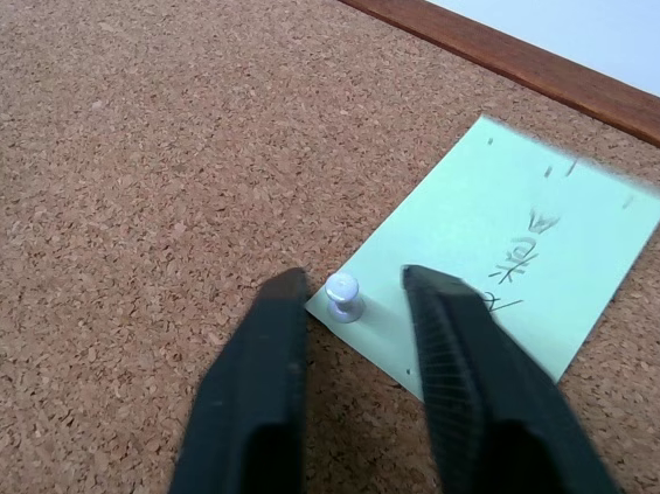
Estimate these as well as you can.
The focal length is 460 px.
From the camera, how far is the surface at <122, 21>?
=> Around 0.171 m.
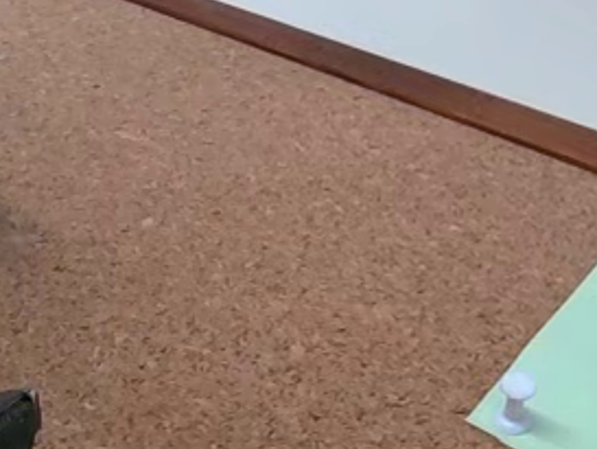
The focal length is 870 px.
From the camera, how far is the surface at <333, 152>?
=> Around 0.256 m.
